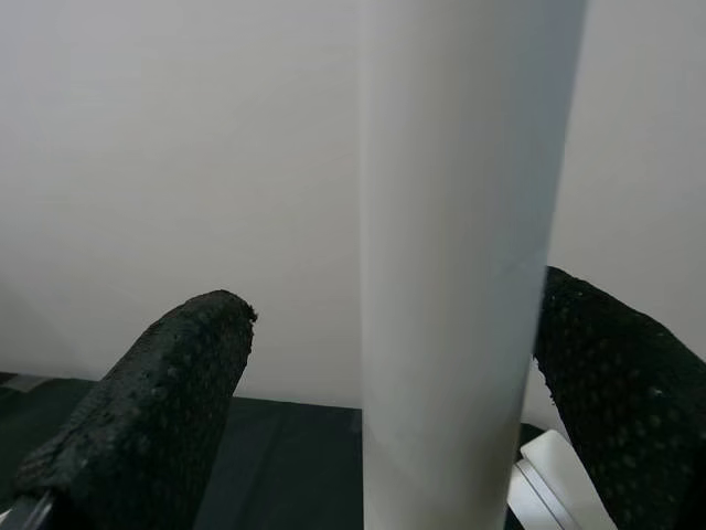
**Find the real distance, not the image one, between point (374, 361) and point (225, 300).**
0.032 m

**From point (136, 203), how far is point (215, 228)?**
0.091 m

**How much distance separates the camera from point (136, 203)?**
0.491 m

